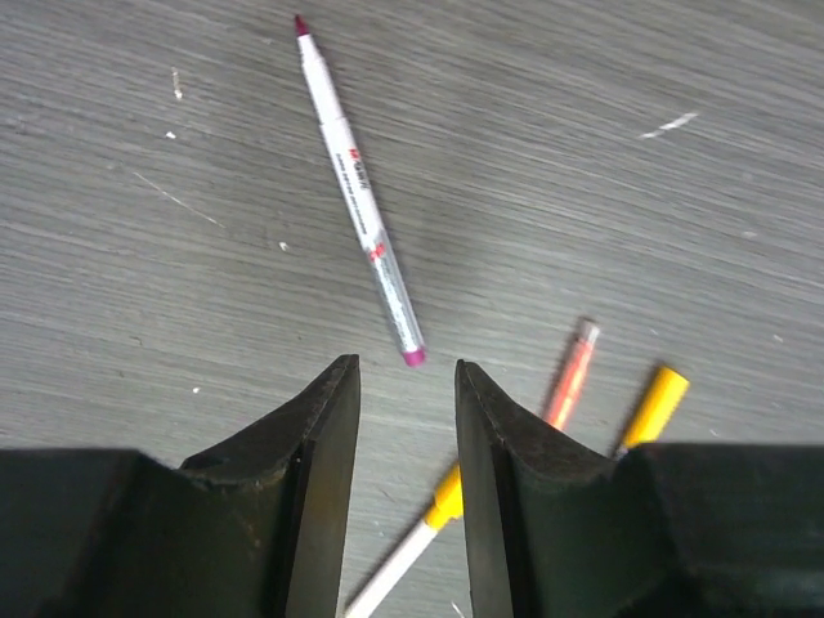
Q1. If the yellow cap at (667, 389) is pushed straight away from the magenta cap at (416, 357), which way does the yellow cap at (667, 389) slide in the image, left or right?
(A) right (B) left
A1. (A)

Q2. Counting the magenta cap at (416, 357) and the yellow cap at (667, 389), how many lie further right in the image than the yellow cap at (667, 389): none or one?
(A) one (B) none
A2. (B)

